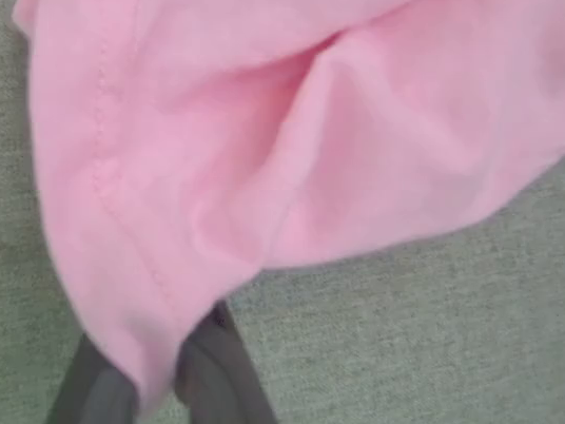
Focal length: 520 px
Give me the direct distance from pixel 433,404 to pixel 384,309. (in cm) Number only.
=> 3.0
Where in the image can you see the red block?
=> No red block in this image
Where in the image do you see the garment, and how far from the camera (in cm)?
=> 310,63, 14.1 centimetres
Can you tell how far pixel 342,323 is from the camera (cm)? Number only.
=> 15.5
